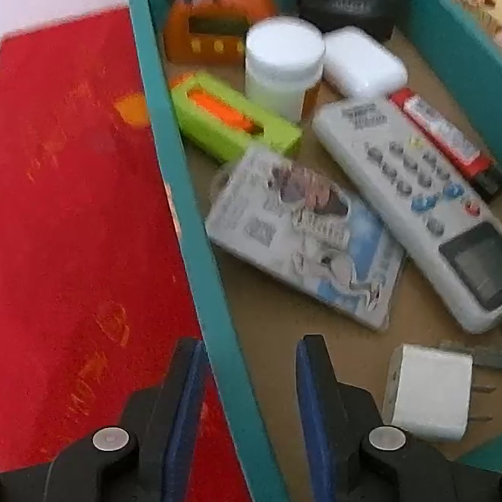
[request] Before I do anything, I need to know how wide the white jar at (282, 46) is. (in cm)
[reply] 3.9 cm
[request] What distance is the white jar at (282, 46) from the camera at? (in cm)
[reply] 22.1 cm
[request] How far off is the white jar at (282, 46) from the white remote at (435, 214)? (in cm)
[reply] 11.0 cm
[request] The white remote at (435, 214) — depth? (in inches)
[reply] 7.8 in
